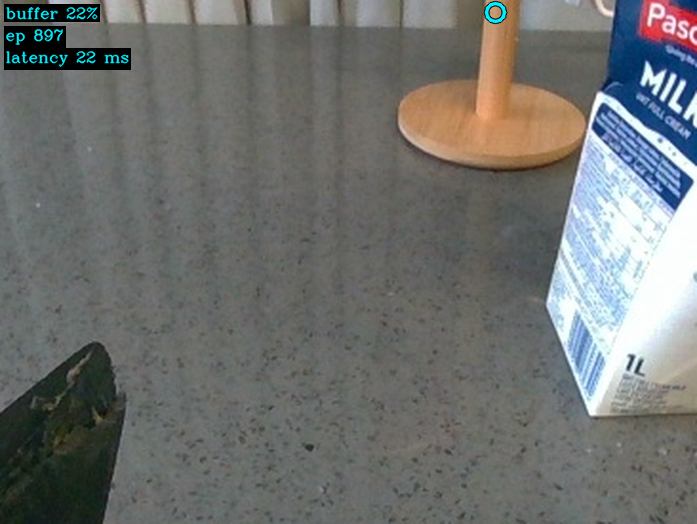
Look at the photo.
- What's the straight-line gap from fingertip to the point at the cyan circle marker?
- About 41.4 cm
